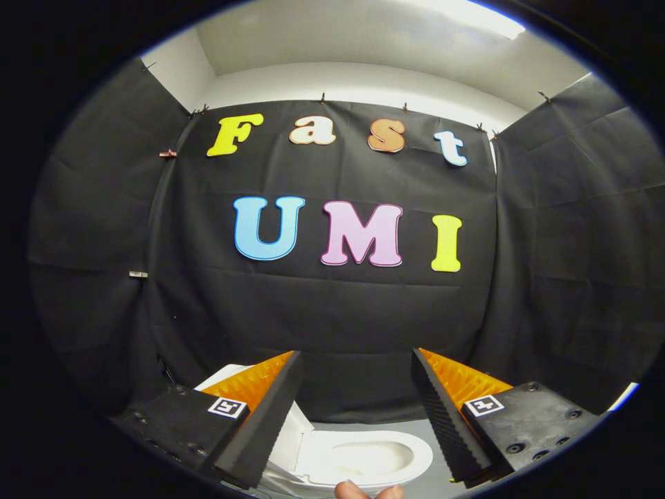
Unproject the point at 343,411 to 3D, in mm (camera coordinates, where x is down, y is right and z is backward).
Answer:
(943, 22, -875)

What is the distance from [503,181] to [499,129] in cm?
68.2

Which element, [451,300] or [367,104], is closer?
[451,300]

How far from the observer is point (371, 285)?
36.40 inches

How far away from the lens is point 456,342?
917mm

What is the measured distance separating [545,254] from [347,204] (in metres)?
0.952

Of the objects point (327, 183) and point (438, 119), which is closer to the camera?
point (327, 183)

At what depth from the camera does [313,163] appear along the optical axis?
1.001 metres

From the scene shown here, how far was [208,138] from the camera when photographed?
39.82 inches

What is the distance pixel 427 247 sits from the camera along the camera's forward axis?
96.3 cm

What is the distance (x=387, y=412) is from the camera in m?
0.884

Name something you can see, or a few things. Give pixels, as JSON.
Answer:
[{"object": "small white toilet", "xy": [364, 457]}, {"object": "white lid", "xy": [290, 440]}]

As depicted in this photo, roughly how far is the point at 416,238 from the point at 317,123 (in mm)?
859

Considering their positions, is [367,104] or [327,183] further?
[367,104]

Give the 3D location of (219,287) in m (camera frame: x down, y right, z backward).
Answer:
(0.182, -0.502, -0.899)

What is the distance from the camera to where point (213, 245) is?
92.4 centimetres

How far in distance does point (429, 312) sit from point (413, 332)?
128 millimetres

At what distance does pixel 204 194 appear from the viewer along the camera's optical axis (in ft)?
3.148
